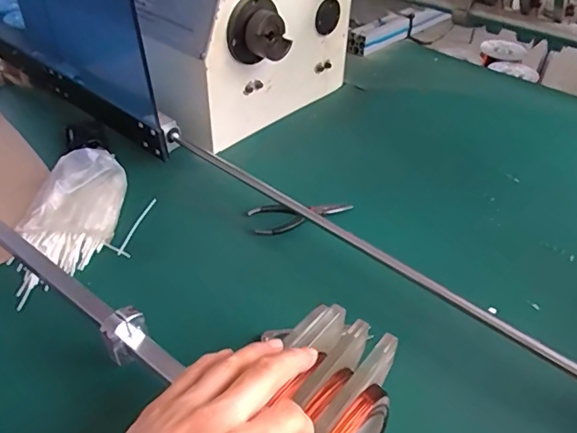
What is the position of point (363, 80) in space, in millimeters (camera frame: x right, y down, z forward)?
(138, -249, 903)

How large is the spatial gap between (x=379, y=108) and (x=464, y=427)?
0.55 meters

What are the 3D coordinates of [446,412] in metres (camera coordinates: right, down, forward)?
(0.141, 0.174, 0.437)

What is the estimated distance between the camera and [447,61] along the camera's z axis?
1.00 metres

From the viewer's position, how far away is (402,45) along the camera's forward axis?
3.389ft

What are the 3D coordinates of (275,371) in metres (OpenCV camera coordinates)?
(-0.007, 0.083, 0.263)

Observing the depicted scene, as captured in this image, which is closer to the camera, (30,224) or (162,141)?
(30,224)

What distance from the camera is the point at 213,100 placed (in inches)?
26.04

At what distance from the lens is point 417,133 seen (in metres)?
0.78

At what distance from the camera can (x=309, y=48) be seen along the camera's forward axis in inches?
30.47

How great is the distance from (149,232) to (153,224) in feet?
0.04

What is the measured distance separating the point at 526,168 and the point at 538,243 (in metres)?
0.17

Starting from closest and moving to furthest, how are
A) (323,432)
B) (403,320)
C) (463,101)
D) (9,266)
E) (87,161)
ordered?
(323,432)
(403,320)
(9,266)
(87,161)
(463,101)

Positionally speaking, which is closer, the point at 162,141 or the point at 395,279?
the point at 395,279

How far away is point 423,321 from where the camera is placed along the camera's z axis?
0.46m

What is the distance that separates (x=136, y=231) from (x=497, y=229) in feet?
1.42

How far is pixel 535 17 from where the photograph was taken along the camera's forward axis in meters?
0.57

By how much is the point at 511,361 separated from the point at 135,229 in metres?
0.42

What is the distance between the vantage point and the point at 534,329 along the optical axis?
490 millimetres

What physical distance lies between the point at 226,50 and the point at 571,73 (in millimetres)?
2131

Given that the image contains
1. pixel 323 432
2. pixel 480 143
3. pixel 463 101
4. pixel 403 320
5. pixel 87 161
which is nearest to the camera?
pixel 323 432

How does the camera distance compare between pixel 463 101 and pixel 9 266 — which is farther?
pixel 463 101

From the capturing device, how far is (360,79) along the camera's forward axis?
0.91m
